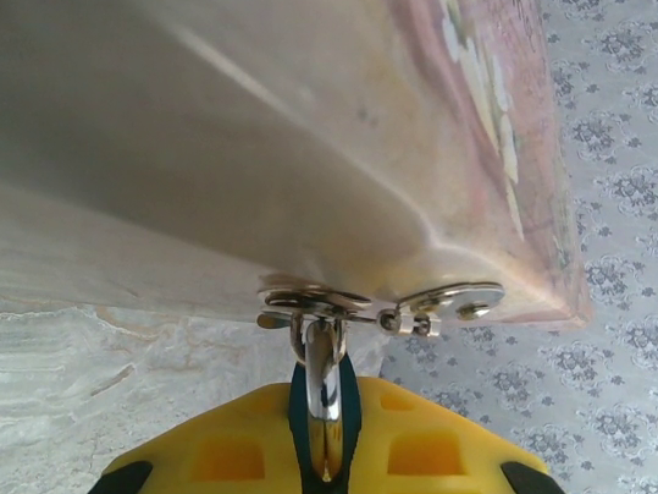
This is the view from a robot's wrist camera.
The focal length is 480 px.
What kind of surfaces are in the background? There is a pale marbled surface on the left and a grey floral-patterned surface on the right.
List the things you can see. A yellow and black gripper, shiny metal fittings, a glossy pinkish-beige object, a pale marbled surface and a grey floral-patterned surface.
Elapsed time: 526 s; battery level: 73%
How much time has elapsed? The elapsed time is 526 s.
Could you tell me how far apart the spot at pixel x=381, y=340 and the point at x=337, y=426 really are? Approximately 55.9 centimetres.
What's the distance from my viewpoint to the point at x=337, y=426? Somewhere near 7.2 centimetres.
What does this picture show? A close-up from a yellow and black gripper shows a shiny metal piece between its jaws, next to metal fittings on a glossy pinkish-beige object.
